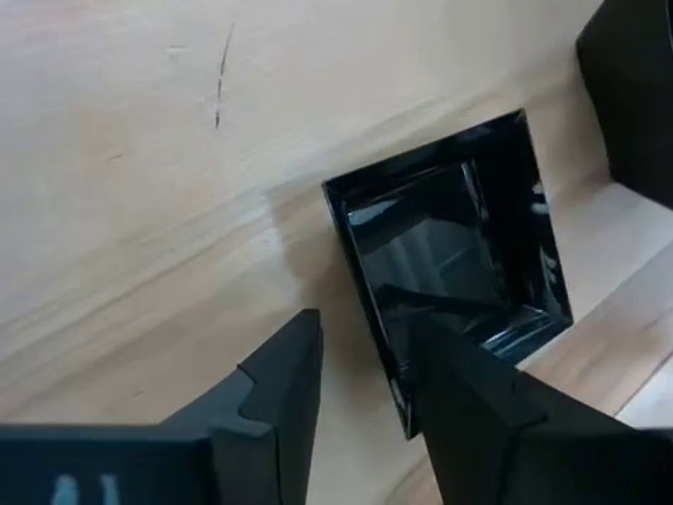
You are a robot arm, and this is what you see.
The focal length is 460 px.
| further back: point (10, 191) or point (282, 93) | point (282, 93) |
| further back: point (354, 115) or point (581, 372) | point (581, 372) |
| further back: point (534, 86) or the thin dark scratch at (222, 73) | point (534, 86) |
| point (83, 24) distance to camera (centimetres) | 8.1 |
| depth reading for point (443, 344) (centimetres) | 8.7 |
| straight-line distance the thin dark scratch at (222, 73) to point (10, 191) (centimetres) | 4.5 |
